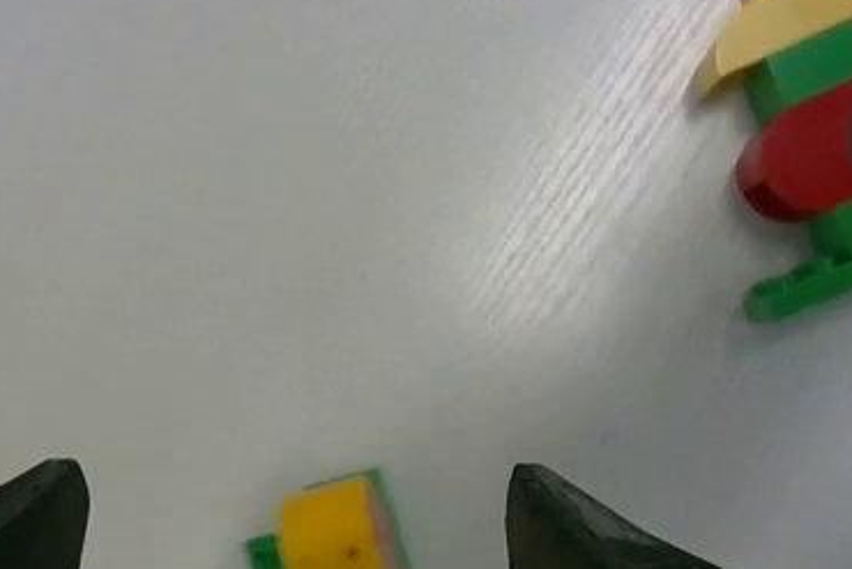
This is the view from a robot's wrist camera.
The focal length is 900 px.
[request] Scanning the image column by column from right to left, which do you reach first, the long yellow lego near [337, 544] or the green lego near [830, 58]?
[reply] The green lego.
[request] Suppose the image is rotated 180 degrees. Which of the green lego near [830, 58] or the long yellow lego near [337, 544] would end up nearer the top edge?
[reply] The long yellow lego.
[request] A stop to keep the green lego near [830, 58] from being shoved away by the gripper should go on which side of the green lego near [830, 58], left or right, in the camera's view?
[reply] Right.
